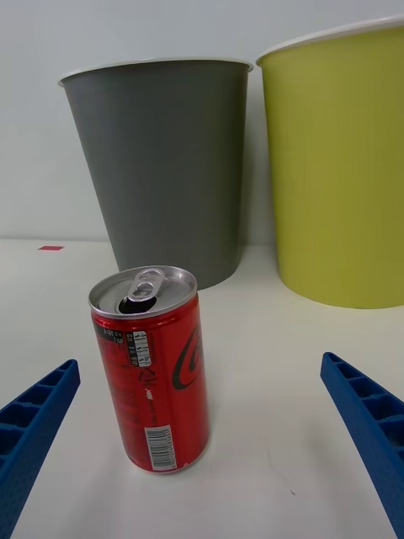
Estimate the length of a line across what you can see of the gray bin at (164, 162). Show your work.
Real span ≈ 16.5 cm
Edge pixels: (88, 165), (240, 175)
Apparent span = √((240 - 88)² + (175 - 165)²) = 152 px
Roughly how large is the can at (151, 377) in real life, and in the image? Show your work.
Real span ≈ 10.8 cm
Edge pixels: (140, 268), (161, 472)
Apparent span = √((161 - 140)² + (472 - 268)²) = 205 px
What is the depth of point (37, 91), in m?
0.511
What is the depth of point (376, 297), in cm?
31.1
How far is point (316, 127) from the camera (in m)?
0.263
